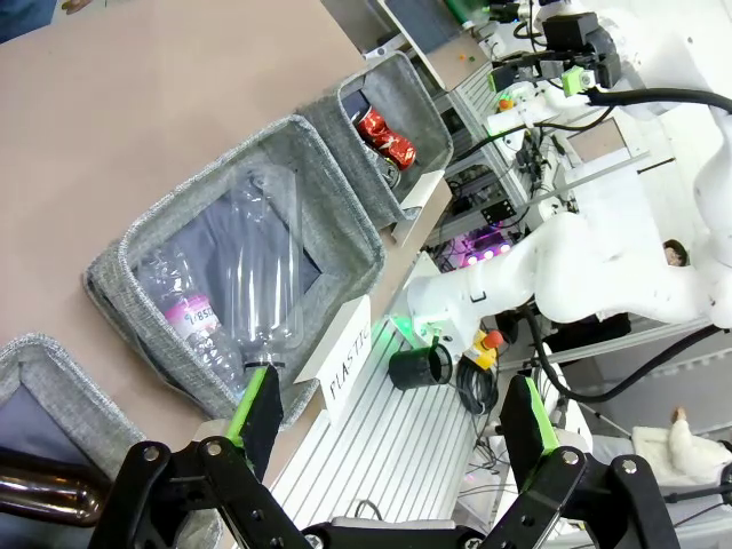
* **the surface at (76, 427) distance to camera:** 27.5 centimetres
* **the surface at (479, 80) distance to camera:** 175.5 centimetres
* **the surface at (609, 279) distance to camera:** 59.9 centimetres
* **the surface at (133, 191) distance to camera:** 39.1 centimetres
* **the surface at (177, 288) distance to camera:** 39.7 centimetres
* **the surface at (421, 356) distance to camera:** 78.7 centimetres
